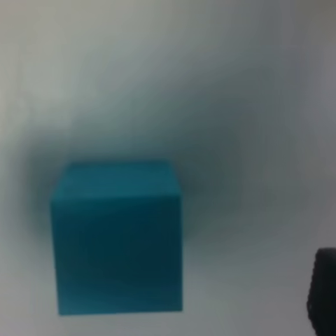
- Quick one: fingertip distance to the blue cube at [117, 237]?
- 1.1 centimetres
